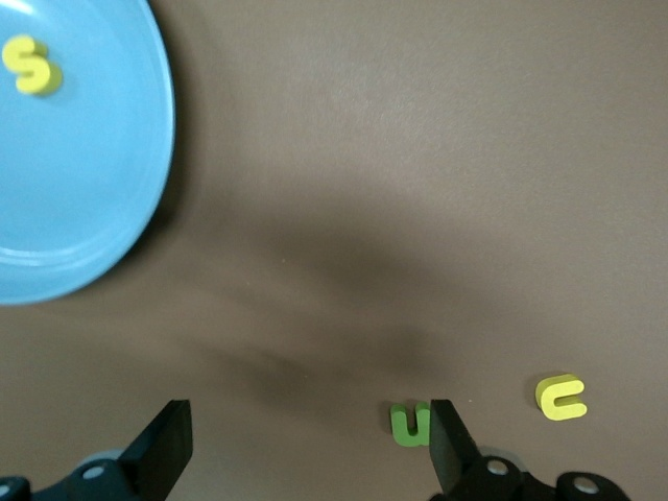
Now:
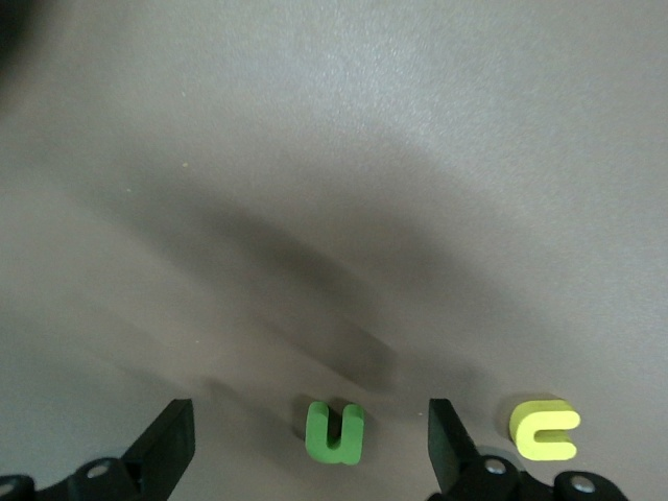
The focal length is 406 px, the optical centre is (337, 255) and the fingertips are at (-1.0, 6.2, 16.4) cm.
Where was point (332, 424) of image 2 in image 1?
[409, 418]
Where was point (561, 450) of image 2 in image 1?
[575, 409]
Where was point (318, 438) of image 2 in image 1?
[401, 430]
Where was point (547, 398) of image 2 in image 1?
[558, 374]
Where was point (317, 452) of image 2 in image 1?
[402, 440]
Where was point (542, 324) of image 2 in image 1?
[543, 321]
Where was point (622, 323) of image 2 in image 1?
[601, 311]
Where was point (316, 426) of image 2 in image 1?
[398, 422]
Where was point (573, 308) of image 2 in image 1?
[562, 303]
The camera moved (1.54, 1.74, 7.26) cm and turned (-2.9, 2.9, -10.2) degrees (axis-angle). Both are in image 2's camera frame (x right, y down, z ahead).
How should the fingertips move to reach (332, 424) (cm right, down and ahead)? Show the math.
In image 1: (409, 418)
Lens distortion: small
Corrected for the turn = (409, 418) rotated by (2.9, -2.9, 10.2) degrees = (360, 402)
Disparity in x = 360 - 332 = 28 px
Pixels from centre = 360 - 337 = 23 px
Depth = (focal length * move right - pixels from centre * move ahead) / disparity = (406 * 1.54 - 23 * 7.26) / 28 = (625.24 - 166.98) / 28 = 458.26 / 28 = 16.4 cm
Right of the camera = (x - centre x) * depth / focal length = (332 - 337) * 16.4 / 406 = -0.2 cm
Down from the camera = (y - centre y) * depth / focal length = (424 - 255) * 16.4 / 406 = 6.8 cm
Offset = (right, down, depth) - fingertips = (-0.2, 6.8, 16.4) - (-1.0, 6.2, 16.4) = (0.8, 0.6, 0.0) cm
Would closing now pinch that exact spot? yes
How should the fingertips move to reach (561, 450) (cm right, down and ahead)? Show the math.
In image 1: (575, 409)
Lens distortion: small
Corrected for the turn = (575, 409) rotated by (2.9, -2.9, 10.2) degrees = (516, 418)
Disparity in x = 516 - 561 = -45 px
Pixels from centre = 516 - 337 = 179 px
Depth = (focal length * move right - pixels from centre * move ahead) / disparity = (406 * 1.54 - 179 * 7.26) / (-45) = (625.24 - 1299.54) / (-45) = -674.3 / (-45) = 15.0 cm
Right of the camera: about 8.4 cm
Down from the camera: about 7.3 cm
Offset = (right, down, depth) - fingertips = (8.4, 7.3, 15.0) - (-1.0, 6.2, 16.4) = (9.4, 1.1, -1.4) cm
Would closing now pinch that exact spot? no
